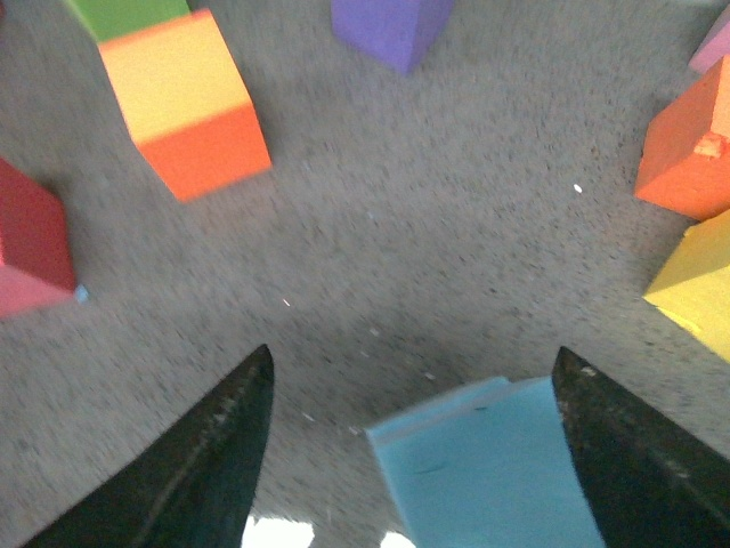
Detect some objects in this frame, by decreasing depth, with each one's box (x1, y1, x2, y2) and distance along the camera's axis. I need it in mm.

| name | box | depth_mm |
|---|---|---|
| purple block | [332, 0, 454, 74] | 287 |
| orange block | [634, 56, 730, 220] | 258 |
| yellow block | [644, 211, 730, 362] | 244 |
| yellow block | [99, 9, 251, 144] | 232 |
| orange block | [99, 9, 271, 201] | 227 |

